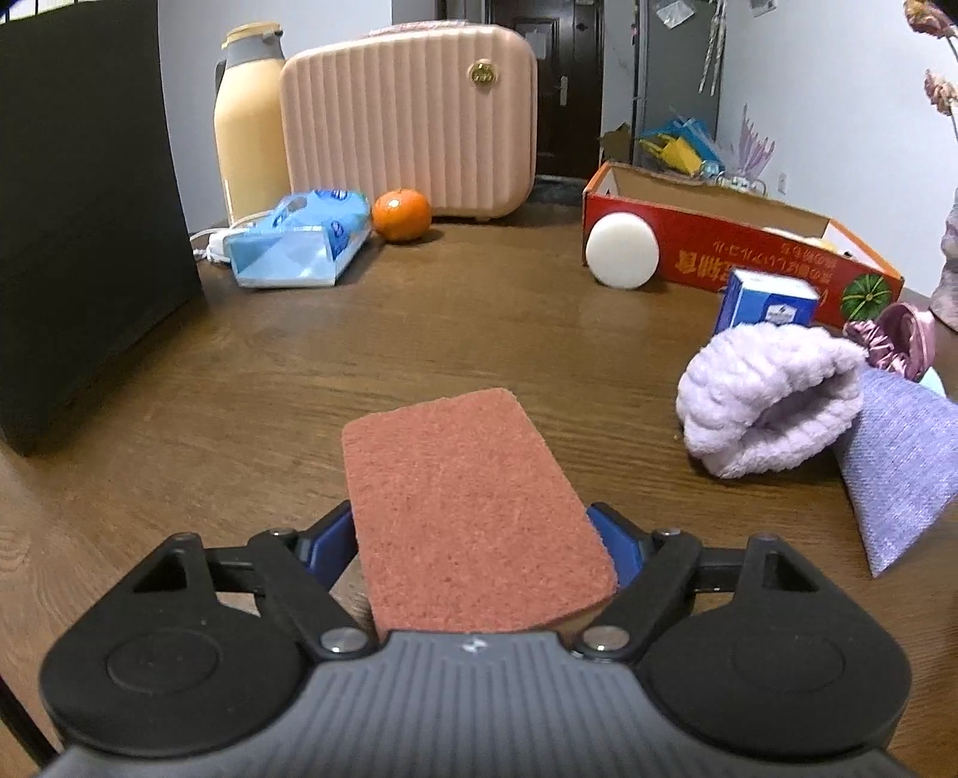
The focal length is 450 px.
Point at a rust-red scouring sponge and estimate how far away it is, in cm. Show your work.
Position in the image: (467, 507)
Edge pixels: (358, 539), (577, 496)
Span in the image = √((577 − 358)² + (539 − 496)²) = 223 px
Real span ≈ 6.7 cm
Depth = focal length × real span ÷ span in the image = 450 × 6.7 ÷ 223 = 13.5 cm
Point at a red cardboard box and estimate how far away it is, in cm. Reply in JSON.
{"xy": [706, 238], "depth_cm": 33.3}
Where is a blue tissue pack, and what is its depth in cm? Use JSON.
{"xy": [298, 238], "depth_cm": 34.0}
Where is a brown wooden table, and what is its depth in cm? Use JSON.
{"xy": [251, 382], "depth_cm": 26.0}
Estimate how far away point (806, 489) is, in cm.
18.4
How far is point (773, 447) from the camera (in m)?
0.179
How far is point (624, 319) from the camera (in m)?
0.317
